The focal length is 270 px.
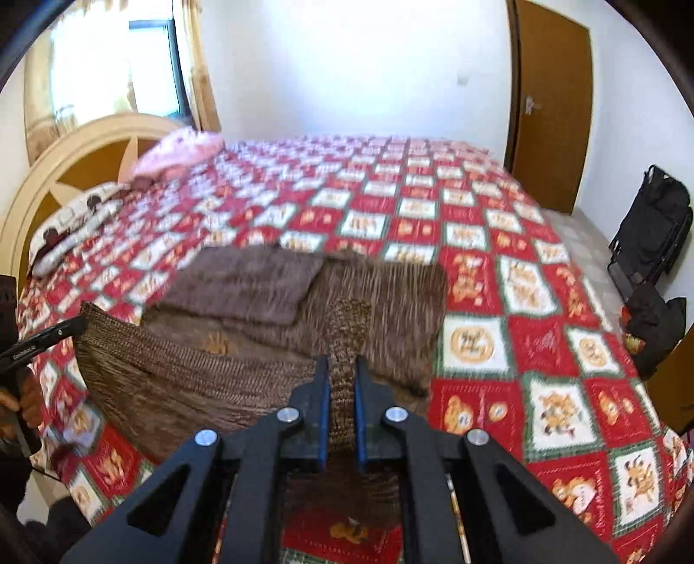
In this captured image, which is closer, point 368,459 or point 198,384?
point 368,459

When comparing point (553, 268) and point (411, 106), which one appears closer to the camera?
point (553, 268)

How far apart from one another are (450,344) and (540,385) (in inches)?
4.64

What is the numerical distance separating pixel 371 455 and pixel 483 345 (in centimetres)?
25.4

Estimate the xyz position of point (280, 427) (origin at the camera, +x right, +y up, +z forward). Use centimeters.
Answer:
(-1.7, -3.8, 6.7)

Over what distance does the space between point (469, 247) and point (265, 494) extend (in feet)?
1.465

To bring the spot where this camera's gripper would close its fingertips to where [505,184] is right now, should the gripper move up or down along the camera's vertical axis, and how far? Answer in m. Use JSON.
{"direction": "up", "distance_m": 0.370}

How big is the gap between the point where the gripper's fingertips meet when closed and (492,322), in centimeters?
24.2

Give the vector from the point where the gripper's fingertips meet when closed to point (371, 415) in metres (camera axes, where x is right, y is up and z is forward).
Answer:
(0.009, -0.001, -0.054)

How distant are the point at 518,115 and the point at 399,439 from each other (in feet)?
8.086

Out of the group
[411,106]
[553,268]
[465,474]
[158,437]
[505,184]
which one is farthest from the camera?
[411,106]

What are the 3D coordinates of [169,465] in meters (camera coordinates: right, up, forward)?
(-0.044, -0.044, 0.047)

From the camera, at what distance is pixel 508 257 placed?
37.5 centimetres

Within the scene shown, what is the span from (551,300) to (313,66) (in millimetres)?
2174

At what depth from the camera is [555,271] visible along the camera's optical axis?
339 mm

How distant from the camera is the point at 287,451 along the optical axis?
62 mm

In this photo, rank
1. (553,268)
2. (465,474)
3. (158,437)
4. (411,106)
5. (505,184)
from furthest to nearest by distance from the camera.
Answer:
(411,106), (505,184), (553,268), (158,437), (465,474)

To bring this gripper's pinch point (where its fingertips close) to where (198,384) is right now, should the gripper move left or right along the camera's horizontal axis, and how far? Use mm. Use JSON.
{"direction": "left", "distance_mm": 117}

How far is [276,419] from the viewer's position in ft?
0.231

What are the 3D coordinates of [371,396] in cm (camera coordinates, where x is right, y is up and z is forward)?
(1.1, -3.4, 8.4)

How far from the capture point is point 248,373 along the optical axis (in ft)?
0.638

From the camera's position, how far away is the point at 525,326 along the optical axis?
27.1 centimetres

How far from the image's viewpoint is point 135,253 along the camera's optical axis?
497 millimetres

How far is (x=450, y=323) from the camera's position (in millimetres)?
291

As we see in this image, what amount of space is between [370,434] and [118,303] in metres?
0.511

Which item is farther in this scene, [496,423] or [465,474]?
[496,423]

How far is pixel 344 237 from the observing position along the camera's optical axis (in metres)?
0.448
